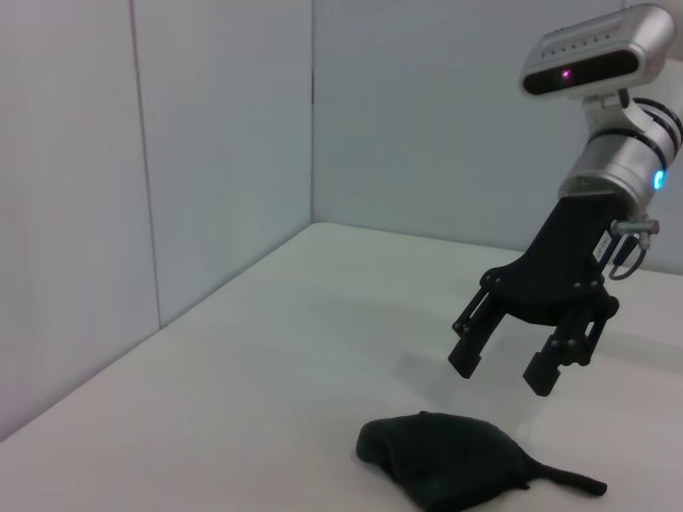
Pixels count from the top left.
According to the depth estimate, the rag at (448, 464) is 0.467 meters from the camera.
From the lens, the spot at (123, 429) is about 0.525 meters away.
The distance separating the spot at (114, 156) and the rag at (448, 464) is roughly 0.377 meters.
